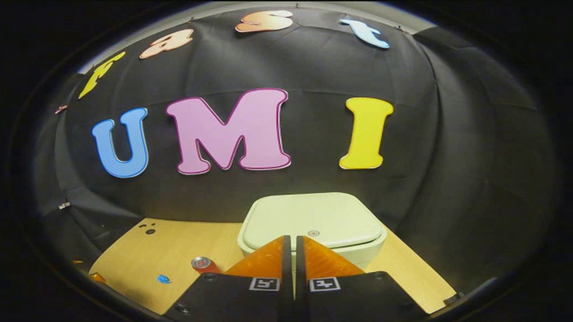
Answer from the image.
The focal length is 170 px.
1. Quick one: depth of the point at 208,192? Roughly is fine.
~540mm
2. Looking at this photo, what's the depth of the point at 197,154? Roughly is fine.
~472mm
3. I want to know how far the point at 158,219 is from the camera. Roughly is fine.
~595mm
